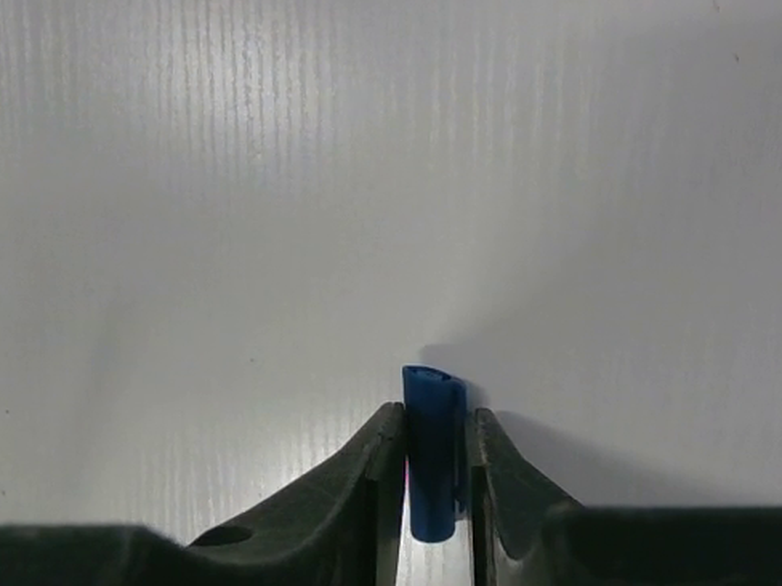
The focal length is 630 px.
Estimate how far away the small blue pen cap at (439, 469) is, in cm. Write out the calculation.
Physical size ≈ 4.2 cm
Edge pixels: (434, 369), (443, 540)
Size in pixels = √((443 − 434)² + (540 − 369)²) = 171 px
Distance from the camera = focal length × physical size / size in pixels = 630 × 4.2 / 171 = 15.5 cm
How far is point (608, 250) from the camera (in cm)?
13.8
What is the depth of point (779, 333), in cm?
13.3
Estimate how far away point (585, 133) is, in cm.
13.6
